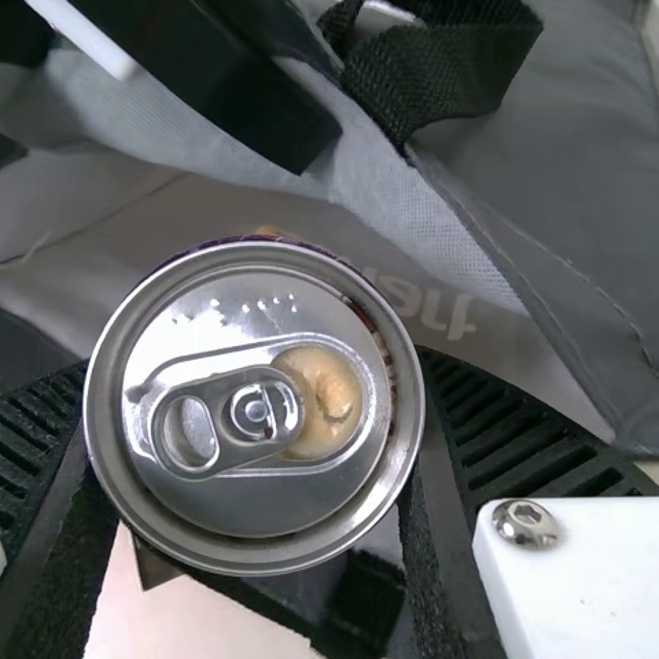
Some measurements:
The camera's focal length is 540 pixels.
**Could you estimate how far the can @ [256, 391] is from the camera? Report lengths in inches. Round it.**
3 in.

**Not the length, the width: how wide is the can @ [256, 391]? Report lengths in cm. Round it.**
5 cm.

